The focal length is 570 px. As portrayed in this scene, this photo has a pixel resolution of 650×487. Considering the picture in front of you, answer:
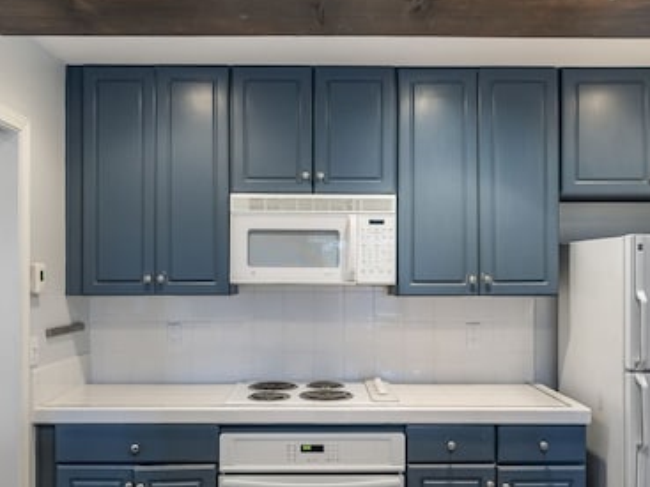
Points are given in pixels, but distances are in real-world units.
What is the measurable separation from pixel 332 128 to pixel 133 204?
982 mm

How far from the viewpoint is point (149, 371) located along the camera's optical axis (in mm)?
2844

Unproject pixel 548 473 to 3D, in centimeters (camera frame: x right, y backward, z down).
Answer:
(91, -228, 95)

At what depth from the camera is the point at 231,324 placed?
2886 millimetres

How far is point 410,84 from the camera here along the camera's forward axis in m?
2.70

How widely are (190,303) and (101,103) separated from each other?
3.39ft

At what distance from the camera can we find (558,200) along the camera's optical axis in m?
2.70

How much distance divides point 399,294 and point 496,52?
3.74ft

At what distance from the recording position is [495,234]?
2.66 meters

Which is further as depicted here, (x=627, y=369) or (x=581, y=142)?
(x=581, y=142)

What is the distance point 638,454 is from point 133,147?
249 cm

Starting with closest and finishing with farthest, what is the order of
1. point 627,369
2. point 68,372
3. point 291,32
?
point 291,32
point 627,369
point 68,372

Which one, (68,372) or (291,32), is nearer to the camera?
(291,32)

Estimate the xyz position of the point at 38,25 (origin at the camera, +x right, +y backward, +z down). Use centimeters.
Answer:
(-37, -75, -28)

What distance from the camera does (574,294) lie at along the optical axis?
268cm

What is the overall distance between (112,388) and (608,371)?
2225 millimetres

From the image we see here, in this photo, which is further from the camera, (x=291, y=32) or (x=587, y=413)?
(x=587, y=413)

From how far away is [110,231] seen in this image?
2.65 meters

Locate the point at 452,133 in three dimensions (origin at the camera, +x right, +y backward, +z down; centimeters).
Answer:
(59, -268, -50)

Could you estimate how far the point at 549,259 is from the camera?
2.66 m

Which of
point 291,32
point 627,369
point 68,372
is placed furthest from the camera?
point 68,372

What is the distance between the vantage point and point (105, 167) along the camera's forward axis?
2.66 m

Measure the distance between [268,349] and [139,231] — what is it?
0.86 metres
